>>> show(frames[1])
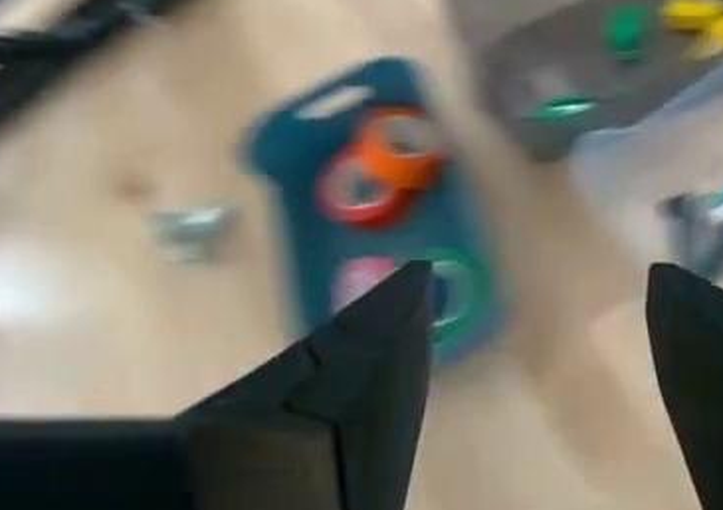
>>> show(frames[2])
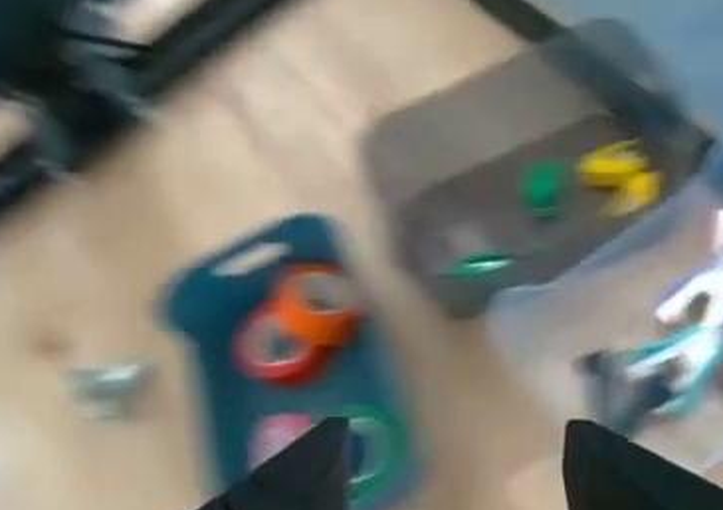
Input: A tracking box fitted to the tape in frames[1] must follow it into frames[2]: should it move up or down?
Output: Down.
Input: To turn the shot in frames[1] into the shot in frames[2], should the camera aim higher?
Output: Yes.
